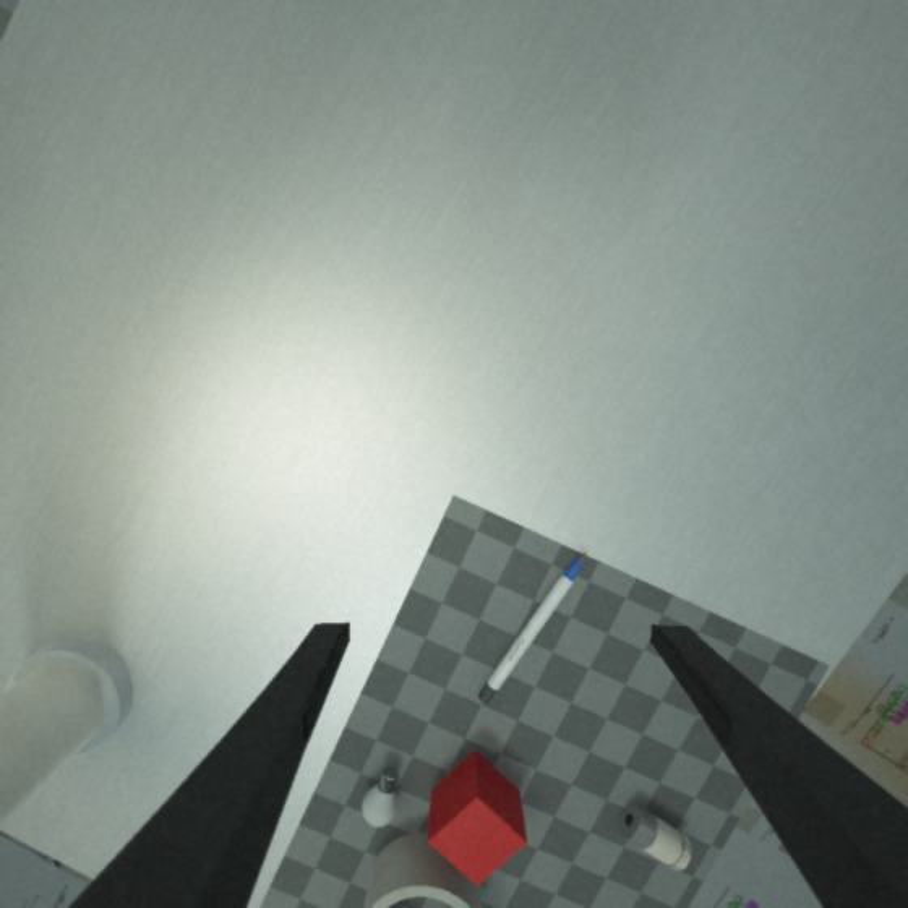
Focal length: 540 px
Are my finger tips less than 80 centimeters off from the battery? Return a boolean. True
Please give the three-axis offset from the jaws to the point at (130, 430). In cm, please. No need to be exact. Answer in a sentence. You'd move 26 centimeters left, 2 centimeters up and 28 centimeters forward.
From the wrist camera, does the bulb show up left or right of the gripper? Tell me briefly. Left, I think.
Would you say the pen is less than 20 centimeters from the gripper's fingertips? Return a boolean. False
Do you know how far the fingertips are from the block (cm)? No need to be exact. Answer in a sentence. It's 34 centimeters.
need to line up on the point at (535, 675), how much each way
In cm, please. No need to be exact. Answer in a sentence. Move 5 centimeters right and 18 centimeters down to align with the point at (535, 675).
left or right of the jaws: the point at (383, 188)
Answer in a sentence. That's left.
How far is the bulb from the tool's pointing line, up or down, in the wrist camera image (cm)? No need to be exact. Tell me briefly. Estimate: 27 centimeters down.
